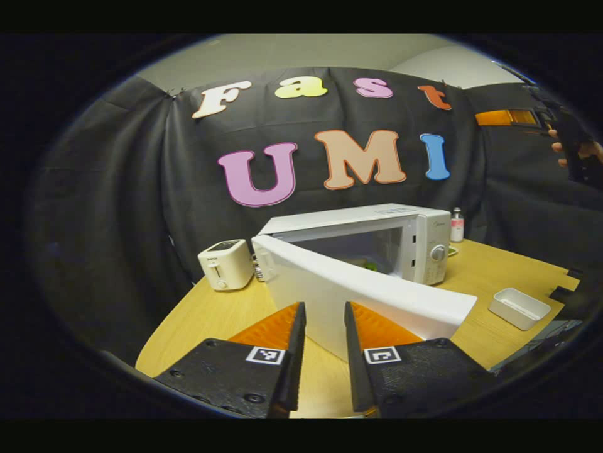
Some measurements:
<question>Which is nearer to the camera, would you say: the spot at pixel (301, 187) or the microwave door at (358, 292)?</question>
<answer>The microwave door at (358, 292) is the nearer one.</answer>
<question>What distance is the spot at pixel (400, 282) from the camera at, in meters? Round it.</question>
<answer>The camera is 0.13 meters from the spot at pixel (400, 282).</answer>
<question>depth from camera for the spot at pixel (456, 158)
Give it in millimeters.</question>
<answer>Around 719 millimeters.</answer>
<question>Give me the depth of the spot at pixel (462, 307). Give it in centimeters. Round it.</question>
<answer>The camera is 8 centimeters from the spot at pixel (462, 307).</answer>
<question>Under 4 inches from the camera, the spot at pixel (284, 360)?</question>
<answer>yes</answer>
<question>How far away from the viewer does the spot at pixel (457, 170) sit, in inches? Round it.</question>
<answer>Roughly 28 inches.</answer>
